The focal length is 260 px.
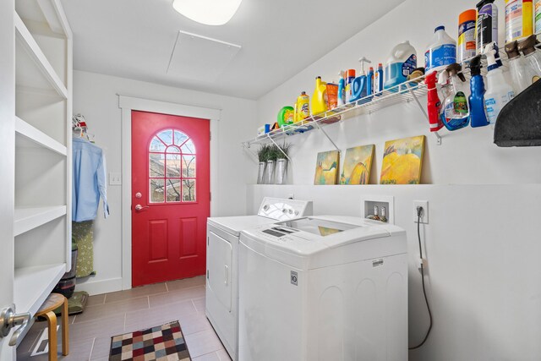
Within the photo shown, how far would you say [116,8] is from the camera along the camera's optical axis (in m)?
1.73

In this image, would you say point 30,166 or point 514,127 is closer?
point 514,127

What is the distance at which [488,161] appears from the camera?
1219mm

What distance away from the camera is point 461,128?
1317 mm

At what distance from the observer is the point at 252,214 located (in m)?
3.32

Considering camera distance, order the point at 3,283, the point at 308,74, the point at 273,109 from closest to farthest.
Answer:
the point at 3,283 < the point at 308,74 < the point at 273,109

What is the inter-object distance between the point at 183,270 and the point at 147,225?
0.69 metres

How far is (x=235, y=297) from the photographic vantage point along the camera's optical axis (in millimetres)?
1674

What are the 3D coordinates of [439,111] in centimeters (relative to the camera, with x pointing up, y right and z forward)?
(33, 81, 128)

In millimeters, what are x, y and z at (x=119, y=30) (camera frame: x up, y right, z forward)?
(1125, -1135, 1986)

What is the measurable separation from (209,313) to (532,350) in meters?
1.98

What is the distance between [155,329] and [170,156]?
1.80 meters

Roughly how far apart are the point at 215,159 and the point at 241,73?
43.8 inches

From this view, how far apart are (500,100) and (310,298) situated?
1.03 m

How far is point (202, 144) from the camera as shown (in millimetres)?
3303

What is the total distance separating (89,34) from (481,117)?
260cm

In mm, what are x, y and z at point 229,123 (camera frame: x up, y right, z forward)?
(740, -536, 3451)

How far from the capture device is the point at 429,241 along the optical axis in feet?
4.52

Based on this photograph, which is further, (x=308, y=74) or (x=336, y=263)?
(x=308, y=74)

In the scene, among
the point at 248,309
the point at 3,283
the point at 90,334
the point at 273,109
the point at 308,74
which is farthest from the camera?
the point at 273,109

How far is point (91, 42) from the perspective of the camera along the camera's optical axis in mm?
2148

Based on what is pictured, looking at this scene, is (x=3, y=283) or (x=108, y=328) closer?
(x=3, y=283)

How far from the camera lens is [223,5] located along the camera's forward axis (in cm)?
160
